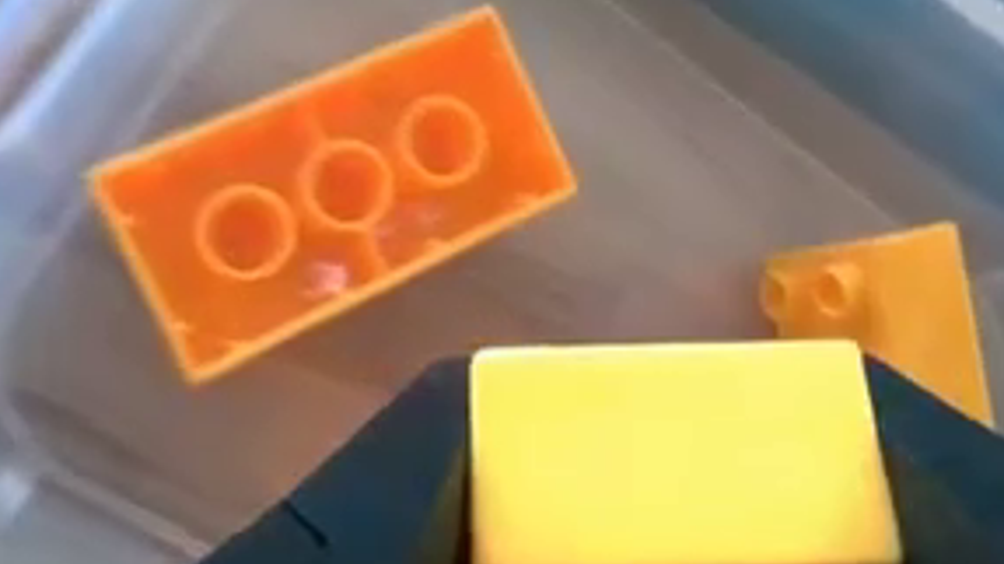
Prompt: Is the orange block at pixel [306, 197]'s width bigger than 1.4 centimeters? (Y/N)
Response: Y

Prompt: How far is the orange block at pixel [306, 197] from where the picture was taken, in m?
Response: 0.164

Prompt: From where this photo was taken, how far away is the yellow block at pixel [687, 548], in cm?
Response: 8.5

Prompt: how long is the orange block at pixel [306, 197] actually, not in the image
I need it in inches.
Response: 2.5

